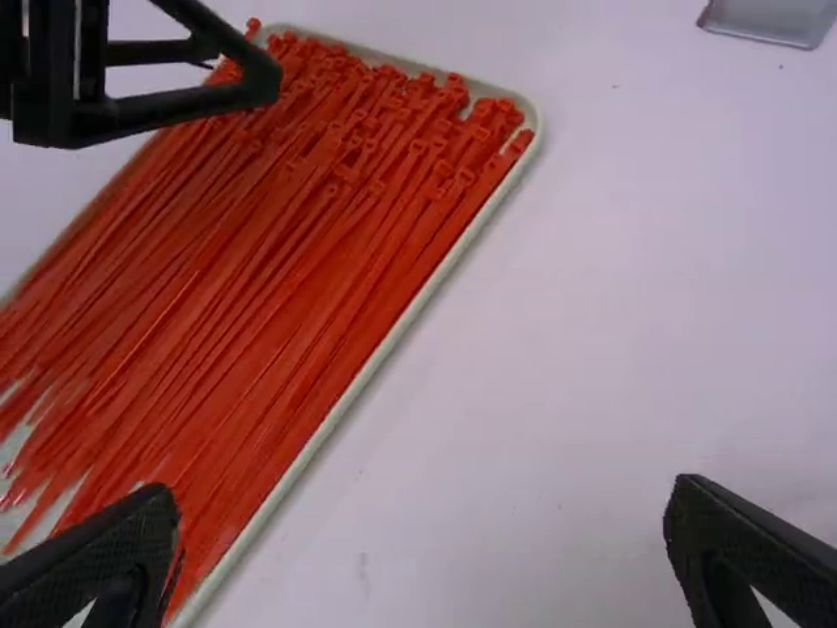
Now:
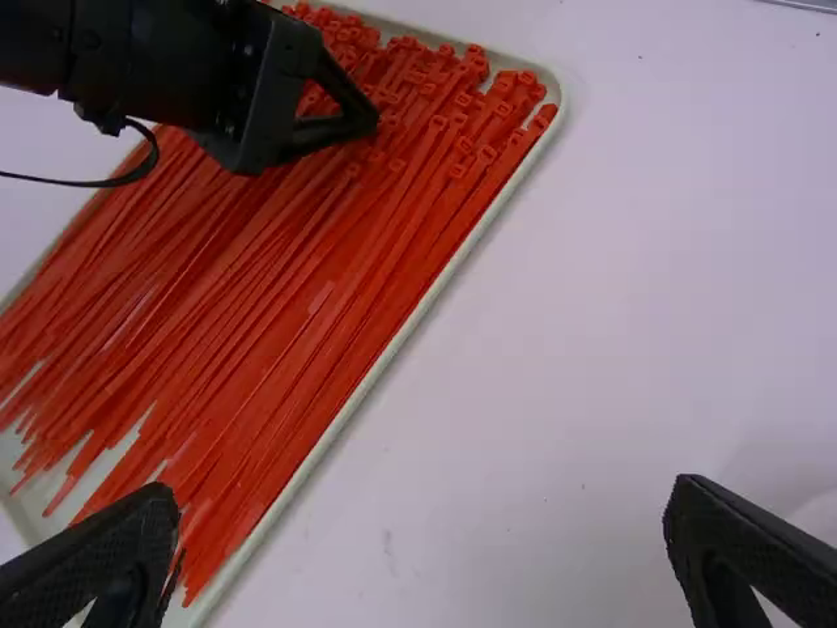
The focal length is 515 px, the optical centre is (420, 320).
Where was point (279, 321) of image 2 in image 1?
[257, 341]
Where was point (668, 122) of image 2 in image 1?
[641, 147]
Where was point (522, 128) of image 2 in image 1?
[500, 153]
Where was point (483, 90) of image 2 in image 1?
[462, 117]
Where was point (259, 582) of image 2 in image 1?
[231, 608]
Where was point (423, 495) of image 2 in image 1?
[399, 516]
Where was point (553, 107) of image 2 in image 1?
[530, 133]
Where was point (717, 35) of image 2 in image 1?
[686, 66]
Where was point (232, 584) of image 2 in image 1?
[203, 610]
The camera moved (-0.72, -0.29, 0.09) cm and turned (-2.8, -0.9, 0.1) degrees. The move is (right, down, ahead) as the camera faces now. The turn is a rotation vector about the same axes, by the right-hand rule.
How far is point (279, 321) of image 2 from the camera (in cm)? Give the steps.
Match in image 1: (257, 341)
Lens distortion: small
Without the rotation = (257, 341) rotated by (2.8, 0.9, -0.1) degrees = (266, 316)
Parallax in x = 266 - 279 = -13 px
Pixels from centre = 266 - 420 = -154 px
Depth = (focal length × move right - pixels from centre × move ahead) / parallax = (515 × (-0.72) - (-154) × 0.09) / (-13) = (-370.8 - (-13.86)) / (-13) = -356.94 / (-13) = 27.5 cm
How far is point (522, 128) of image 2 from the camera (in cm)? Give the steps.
Match in image 1: (500, 153)
Lens distortion: small
Without the rotation = (500, 153) rotated by (2.8, 0.9, -0.1) degrees = (509, 124)
Parallax in x = 509 - 522 = -13 px
Pixels from centre = 509 - 420 = 89 px
Depth = (focal length × move right - pixels from centre × move ahead) / parallax = (515 × (-0.72) - 89 × 0.09) / (-13) = (-370.8 - 8.01) / (-13) = -378.81 / (-13) = 29.1 cm
